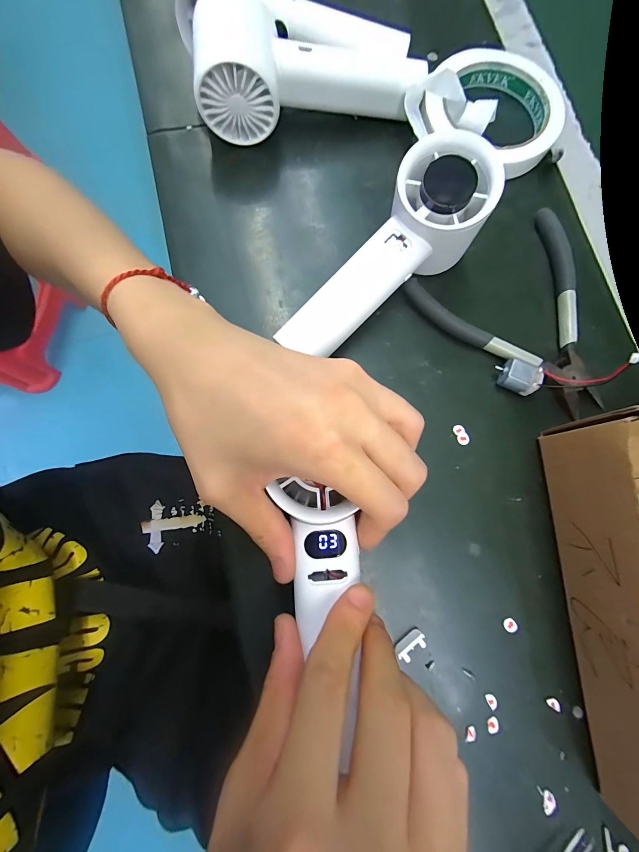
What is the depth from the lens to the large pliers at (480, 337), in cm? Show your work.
Edges: (405, 283), (578, 418)
Physical span across the line of sight: about 15.3 cm
Span in pixels = sqrt((578 - 405)^2 + (418 - 283)^2) = 219 px
Focal length: about 330 px
Distance = focal length * physical span / span in pixels = 330 * 15.3 / 219 = 23.1 cm
